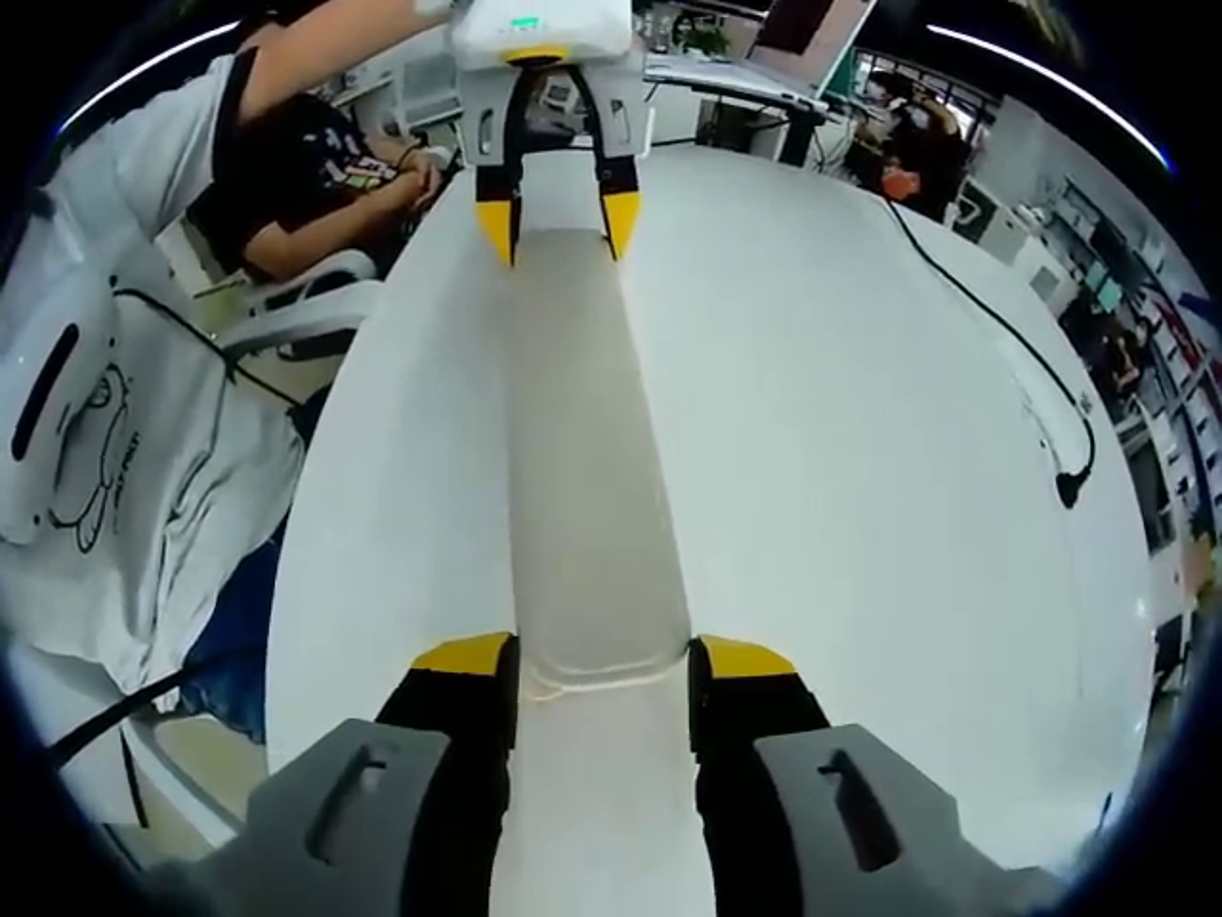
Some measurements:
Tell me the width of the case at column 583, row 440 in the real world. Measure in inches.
Around 2.0 inches
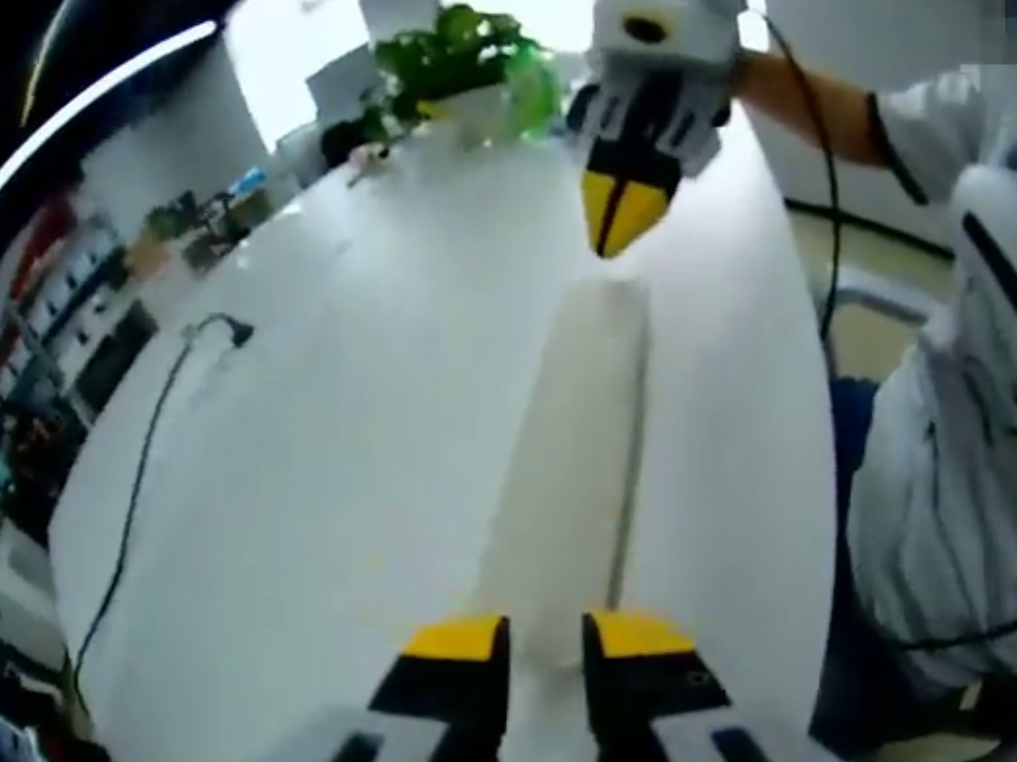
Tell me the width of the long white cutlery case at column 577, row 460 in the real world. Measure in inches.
Around 2.7 inches
